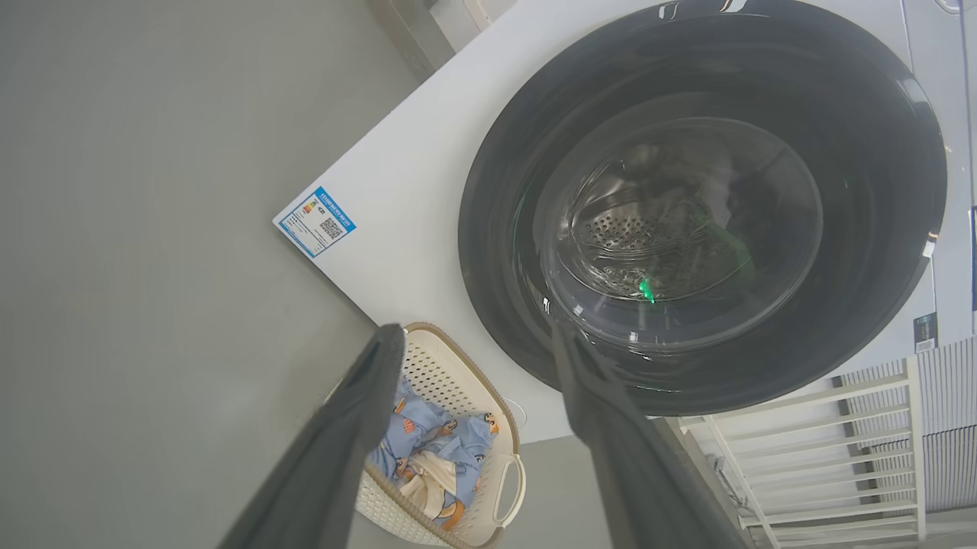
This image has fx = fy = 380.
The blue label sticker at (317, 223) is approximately 6.6 cm in width.
